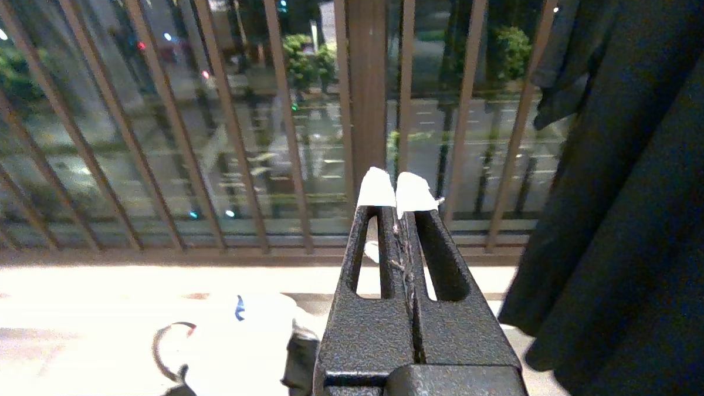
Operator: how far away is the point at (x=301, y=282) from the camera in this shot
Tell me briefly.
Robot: The depth of the point at (x=301, y=282) is 105.6 cm.
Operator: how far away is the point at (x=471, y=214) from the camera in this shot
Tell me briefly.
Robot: The depth of the point at (x=471, y=214) is 96.8 cm.
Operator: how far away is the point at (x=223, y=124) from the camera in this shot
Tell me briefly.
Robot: The depth of the point at (x=223, y=124) is 84.5 cm.
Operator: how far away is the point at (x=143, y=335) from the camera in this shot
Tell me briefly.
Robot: The depth of the point at (x=143, y=335) is 124.3 cm.
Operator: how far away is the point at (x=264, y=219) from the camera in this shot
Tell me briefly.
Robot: The depth of the point at (x=264, y=219) is 103.8 cm.
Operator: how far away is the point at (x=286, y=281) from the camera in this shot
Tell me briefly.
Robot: The depth of the point at (x=286, y=281) is 106.0 cm.
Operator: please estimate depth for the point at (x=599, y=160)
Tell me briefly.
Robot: The camera is separated from the point at (x=599, y=160) by 40.2 cm.
